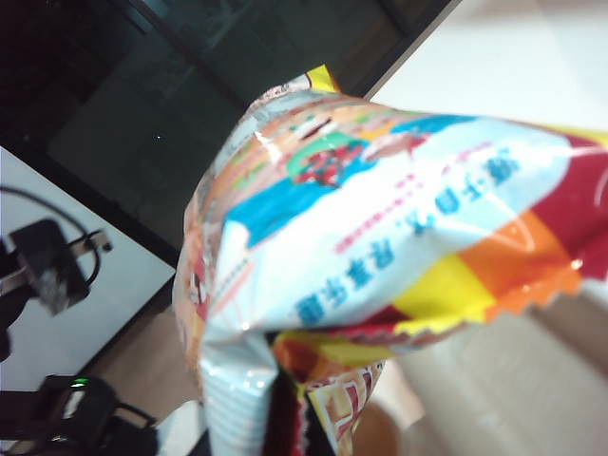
Guess how far the point at (286, 355) is from the lens. [mm] Just the number.
66
Depth comparison between the point at (112, 103) and the point at (494, 435): which is farther?
point at (112, 103)
Please give distance of the point at (532, 322) from the point at (101, 37). [mm] Just the number.
2884
Estimate the distance from the camera to the point at (101, 37). [mm] Just the number.
2544
Give me the depth of the point at (532, 322). [mm] Just the number.
294
